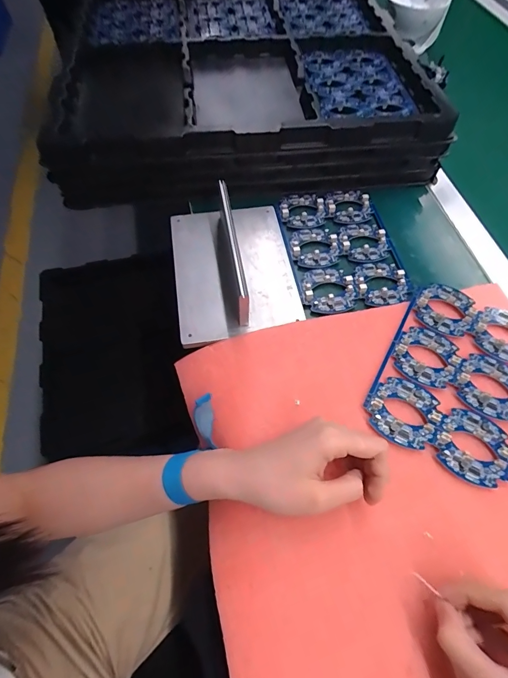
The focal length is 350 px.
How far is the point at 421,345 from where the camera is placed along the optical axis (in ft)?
1.218

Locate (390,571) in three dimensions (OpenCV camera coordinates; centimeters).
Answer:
(10.8, 18.3, 26.5)

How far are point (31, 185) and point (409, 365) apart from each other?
4.729 feet

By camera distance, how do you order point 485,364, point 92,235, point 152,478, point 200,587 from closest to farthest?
1. point 152,478
2. point 485,364
3. point 200,587
4. point 92,235

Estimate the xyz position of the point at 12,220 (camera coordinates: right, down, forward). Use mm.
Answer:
(-912, -443, 1351)

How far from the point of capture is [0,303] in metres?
1.307

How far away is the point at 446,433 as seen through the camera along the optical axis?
32.0 centimetres

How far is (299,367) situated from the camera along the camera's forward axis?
0.351m

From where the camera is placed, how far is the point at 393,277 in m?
0.431

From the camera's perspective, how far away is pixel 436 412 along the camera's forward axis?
33.1 cm

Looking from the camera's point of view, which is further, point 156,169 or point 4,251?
point 4,251

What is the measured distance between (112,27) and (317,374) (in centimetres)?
71.2

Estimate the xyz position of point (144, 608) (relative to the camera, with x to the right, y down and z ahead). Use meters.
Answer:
(-0.137, 0.338, 0.420)

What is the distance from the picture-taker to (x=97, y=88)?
539mm

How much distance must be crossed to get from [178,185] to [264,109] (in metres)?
0.174

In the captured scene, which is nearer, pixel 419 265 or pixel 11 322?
pixel 419 265

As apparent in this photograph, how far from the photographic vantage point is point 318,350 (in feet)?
1.185

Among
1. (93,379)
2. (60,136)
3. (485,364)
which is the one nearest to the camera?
(485,364)

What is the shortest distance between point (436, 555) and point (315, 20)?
0.818 metres

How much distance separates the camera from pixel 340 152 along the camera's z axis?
1.562ft

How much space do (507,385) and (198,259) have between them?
36.4 cm

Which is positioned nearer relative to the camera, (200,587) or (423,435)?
(423,435)

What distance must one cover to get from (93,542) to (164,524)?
0.291 feet
